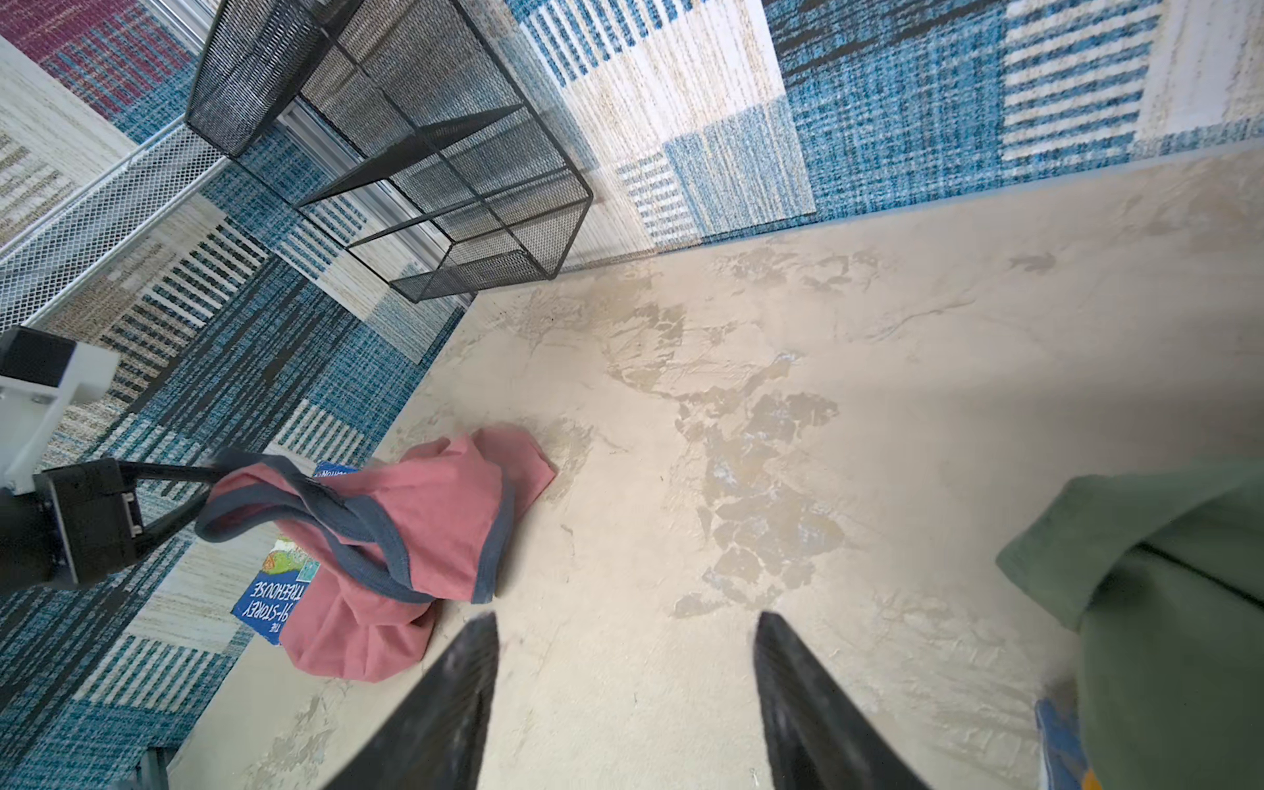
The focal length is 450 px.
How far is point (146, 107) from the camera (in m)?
0.541
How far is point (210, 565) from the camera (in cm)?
60.1
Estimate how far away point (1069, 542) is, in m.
0.135
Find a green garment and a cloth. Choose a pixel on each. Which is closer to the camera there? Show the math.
Green garment: pixel (1139, 557), depth ≈ 12.2 cm
Cloth: pixel (405, 528), depth ≈ 35.9 cm
Comparison: 12.2 < 35.9
Closer to the camera: green garment
